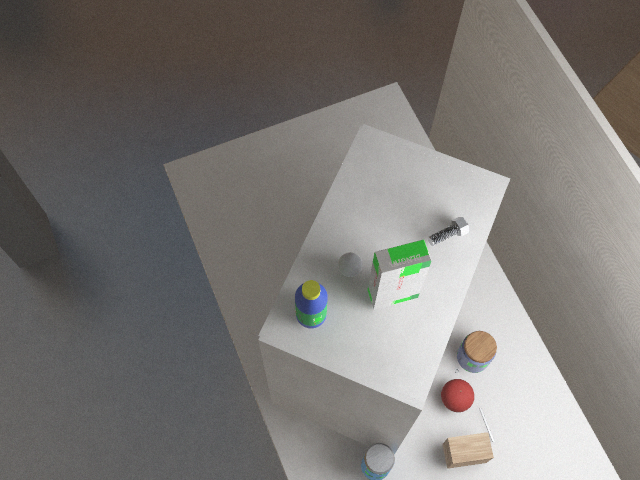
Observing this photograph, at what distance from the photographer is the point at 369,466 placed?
5.386ft

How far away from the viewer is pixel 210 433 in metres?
2.716

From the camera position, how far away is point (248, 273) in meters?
1.951

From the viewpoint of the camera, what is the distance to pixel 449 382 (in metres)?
1.787

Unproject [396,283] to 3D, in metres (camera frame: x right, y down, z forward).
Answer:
(0.127, 0.072, 1.278)

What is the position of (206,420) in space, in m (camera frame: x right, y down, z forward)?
(-0.403, 0.640, 2.735)

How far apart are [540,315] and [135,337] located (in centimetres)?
146.2

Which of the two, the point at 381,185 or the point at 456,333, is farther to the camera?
the point at 456,333

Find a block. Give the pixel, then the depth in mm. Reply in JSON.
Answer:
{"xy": [467, 450], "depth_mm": 1697}

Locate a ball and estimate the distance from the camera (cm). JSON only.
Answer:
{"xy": [350, 264], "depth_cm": 136.2}

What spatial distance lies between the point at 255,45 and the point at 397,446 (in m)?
2.239

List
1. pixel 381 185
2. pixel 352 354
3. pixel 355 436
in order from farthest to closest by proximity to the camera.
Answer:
pixel 355 436 → pixel 381 185 → pixel 352 354

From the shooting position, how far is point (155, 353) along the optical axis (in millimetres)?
2833

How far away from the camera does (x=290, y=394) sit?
163.8cm

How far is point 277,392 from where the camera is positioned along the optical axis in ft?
5.502

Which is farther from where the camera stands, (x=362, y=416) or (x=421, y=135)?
(x=421, y=135)

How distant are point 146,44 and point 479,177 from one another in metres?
2.323

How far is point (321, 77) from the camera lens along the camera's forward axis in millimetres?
3343

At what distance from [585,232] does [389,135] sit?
24.69 inches
